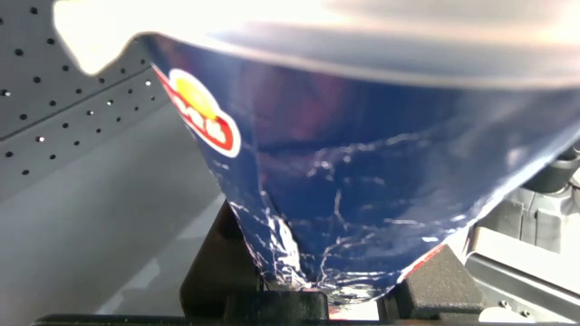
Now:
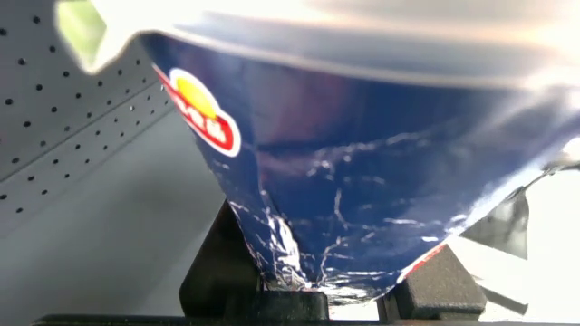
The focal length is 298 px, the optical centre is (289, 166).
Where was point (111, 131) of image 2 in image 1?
[104, 114]
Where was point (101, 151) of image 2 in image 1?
[93, 134]
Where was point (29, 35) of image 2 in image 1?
out of view
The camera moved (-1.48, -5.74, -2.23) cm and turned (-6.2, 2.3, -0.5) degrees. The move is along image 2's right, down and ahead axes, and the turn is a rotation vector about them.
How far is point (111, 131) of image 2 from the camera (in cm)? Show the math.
Same point in image 1: (104, 114)
Lens distortion: small
With the camera's turn undone = (104, 114) rotated by (6.2, -2.3, 0.5) degrees = (82, 76)
Shift in y = 76 - 131 = -55 px
Pixels from centre = 76 - 166 = -90 px
Depth = (focal length * move down - pixels from centre * move ahead) / shift = (298 * (-5.74) - (-90) * (-2.23)) / (-55) = (-1710.52 - 200.7) / (-55) = -1911.22 / (-55) = 34.7 cm
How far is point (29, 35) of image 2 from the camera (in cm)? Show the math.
Same point in image 1: out of view, so can't triangulate
Depth by eye ~ 22.8 cm
